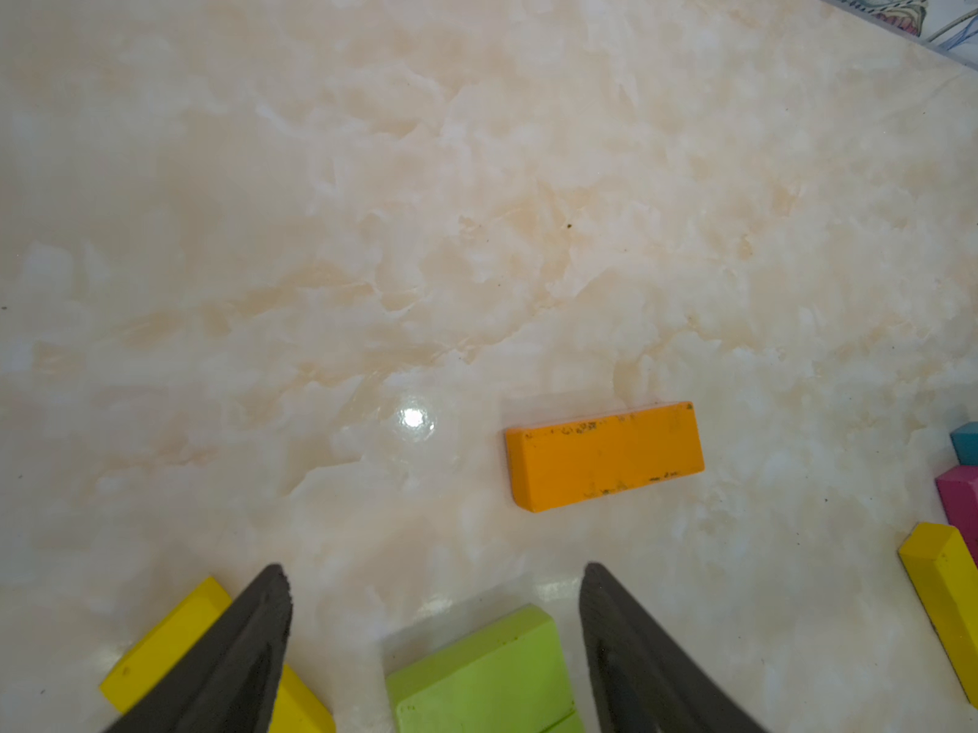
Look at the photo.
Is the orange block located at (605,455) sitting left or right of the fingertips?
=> Right, as far as I can tell.
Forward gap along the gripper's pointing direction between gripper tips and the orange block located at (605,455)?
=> 2.6 inches ahead.
